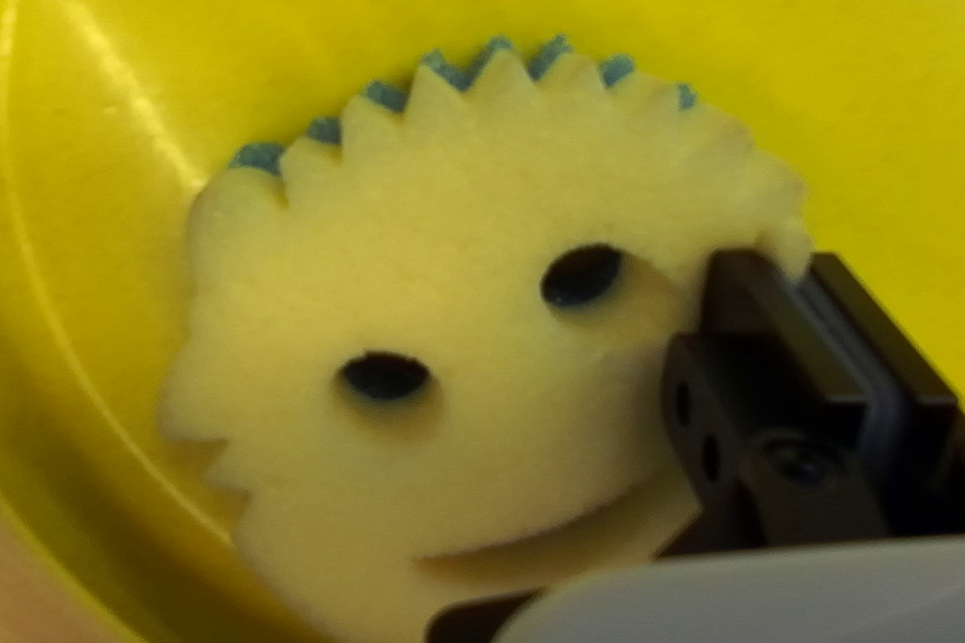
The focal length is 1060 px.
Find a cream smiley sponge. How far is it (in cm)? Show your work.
Location: (451, 255)
Edges: (209, 473), (794, 175)
Apparent size = sqrt((794 - 209)^2 + (473 - 175)^2) = 657 px
Real size: about 9.9 cm
Depth = focal length * real size / apparent size = 1060 * 9.9 / 657 = 16.0 cm
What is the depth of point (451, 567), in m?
0.177
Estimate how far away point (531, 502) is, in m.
0.169
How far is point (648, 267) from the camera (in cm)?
15.8
